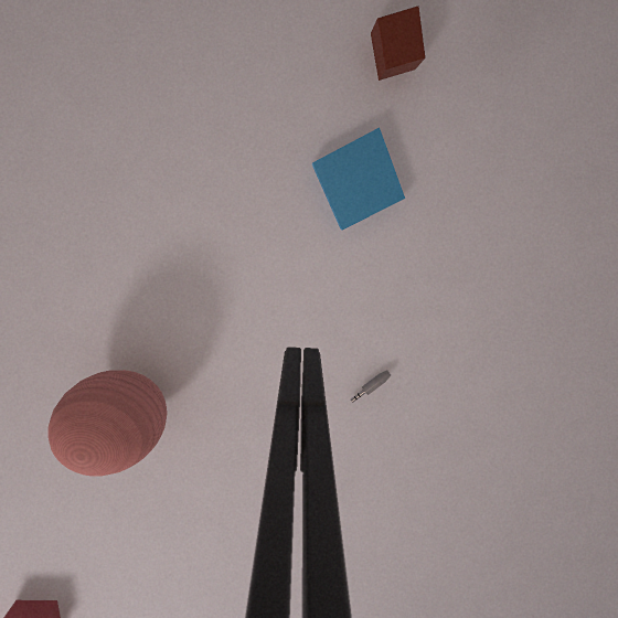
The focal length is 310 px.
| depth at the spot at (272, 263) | 21 cm |
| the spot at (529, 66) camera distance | 19 cm |
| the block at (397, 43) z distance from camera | 17 cm |
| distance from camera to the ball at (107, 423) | 18 cm |
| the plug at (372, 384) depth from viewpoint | 24 cm |
